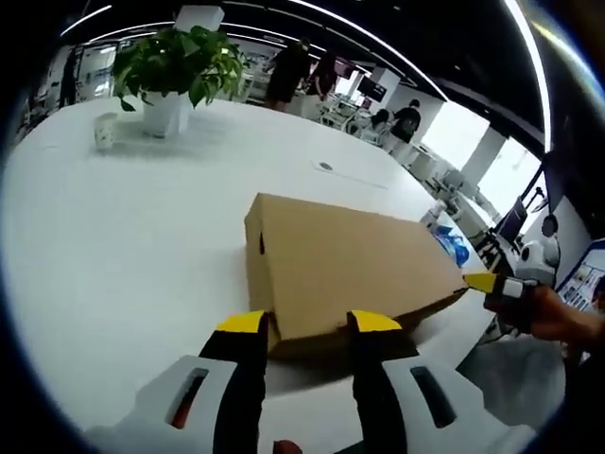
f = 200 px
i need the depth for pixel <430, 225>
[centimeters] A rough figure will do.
About 46 cm
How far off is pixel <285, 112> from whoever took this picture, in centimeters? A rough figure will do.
About 263 cm
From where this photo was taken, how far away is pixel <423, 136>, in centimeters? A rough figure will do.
About 478 cm
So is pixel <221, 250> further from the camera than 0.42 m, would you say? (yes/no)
No
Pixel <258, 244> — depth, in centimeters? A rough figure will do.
About 16 cm
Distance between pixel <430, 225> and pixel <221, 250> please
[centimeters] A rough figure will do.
About 48 cm
